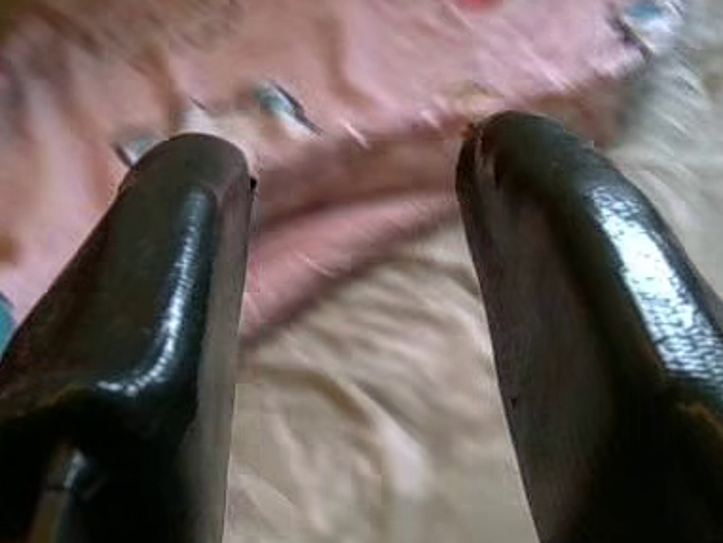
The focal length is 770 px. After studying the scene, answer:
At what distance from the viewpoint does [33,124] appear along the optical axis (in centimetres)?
64.4

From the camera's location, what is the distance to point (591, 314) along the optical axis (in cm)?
6.5

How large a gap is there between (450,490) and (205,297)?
38.4 cm

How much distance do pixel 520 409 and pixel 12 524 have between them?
2.07 inches

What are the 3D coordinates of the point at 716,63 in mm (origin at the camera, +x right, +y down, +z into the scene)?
(326, -192, 714)

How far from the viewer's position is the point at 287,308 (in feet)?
1.675

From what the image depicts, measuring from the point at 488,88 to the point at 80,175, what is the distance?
0.345 meters

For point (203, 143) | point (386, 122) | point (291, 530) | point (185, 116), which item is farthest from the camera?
point (185, 116)

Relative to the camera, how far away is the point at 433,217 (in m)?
0.563

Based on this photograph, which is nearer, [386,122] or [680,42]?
[386,122]

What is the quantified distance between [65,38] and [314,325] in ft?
1.535

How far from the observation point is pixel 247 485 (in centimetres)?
43.4

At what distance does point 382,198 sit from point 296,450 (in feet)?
0.656

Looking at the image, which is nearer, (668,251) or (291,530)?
(668,251)

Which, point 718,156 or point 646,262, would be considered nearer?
point 646,262

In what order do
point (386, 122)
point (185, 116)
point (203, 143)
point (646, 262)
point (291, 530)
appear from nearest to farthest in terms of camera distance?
point (646, 262) < point (203, 143) < point (291, 530) < point (386, 122) < point (185, 116)

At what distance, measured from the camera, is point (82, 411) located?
6.6 centimetres

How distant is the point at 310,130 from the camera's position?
2.098ft

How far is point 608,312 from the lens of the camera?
0.064 m

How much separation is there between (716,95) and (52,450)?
72.2cm

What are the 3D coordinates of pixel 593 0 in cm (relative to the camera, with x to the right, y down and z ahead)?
(22.5, -26.5, 75.7)

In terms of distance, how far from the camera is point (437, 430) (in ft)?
1.494

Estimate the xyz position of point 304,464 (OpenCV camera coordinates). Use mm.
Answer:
(-35, 112, 442)
